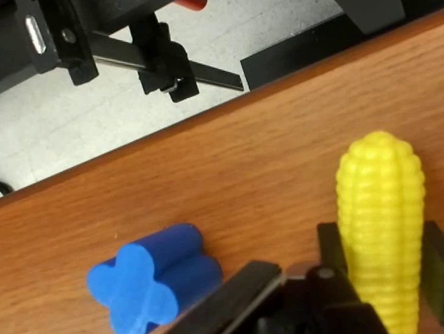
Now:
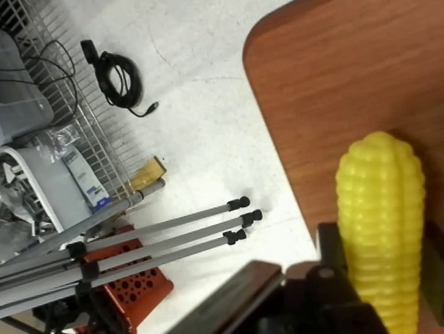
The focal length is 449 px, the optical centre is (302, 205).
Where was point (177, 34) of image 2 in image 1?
[55, 165]
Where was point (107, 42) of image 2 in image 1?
out of view
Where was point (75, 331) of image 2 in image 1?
out of view
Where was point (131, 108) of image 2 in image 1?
hidden
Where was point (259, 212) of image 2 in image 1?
hidden
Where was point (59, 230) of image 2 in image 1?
out of view
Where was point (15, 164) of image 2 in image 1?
out of view
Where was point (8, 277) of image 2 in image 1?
out of view
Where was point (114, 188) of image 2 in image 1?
out of view
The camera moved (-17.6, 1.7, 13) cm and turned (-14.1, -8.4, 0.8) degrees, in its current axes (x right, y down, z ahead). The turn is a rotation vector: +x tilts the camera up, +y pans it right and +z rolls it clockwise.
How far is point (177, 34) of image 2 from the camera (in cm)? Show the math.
Same point in image 1: (55, 165)
Lens distortion: small
Without the rotation = (55, 165) rotated by (14.1, 8.4, -0.8) degrees = (124, 58)
Shift in x = 124 − 177 = -53 px
Pixels from centre = 124 − 302 = -178 px
Depth = (focal length × move right − pixels from centre × move ahead) / shift = (449 × (-17.6) − (-178) × 13) / (-53) = (-7902.4 − (-2314)) / (-53) = -5588.4 / (-53) = 105.4 cm
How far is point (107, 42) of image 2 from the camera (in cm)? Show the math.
Same point in image 1: out of view, so can't triangulate
Estimated depth ≈ 115.4 cm
